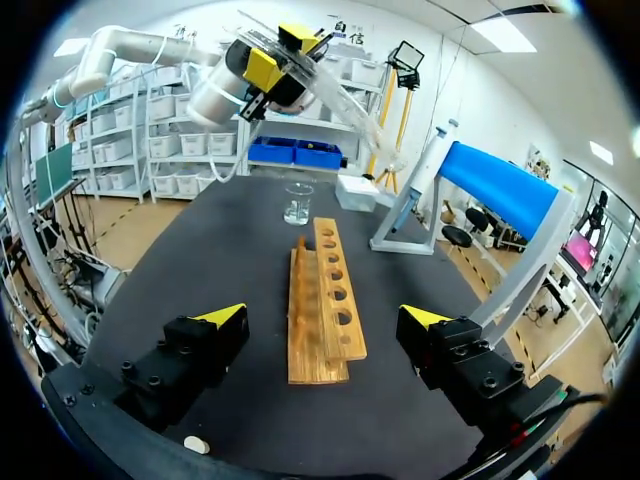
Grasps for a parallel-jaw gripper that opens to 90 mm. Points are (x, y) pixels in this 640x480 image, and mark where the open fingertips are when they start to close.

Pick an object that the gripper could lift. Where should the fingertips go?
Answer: [[300, 277], [356, 281]]

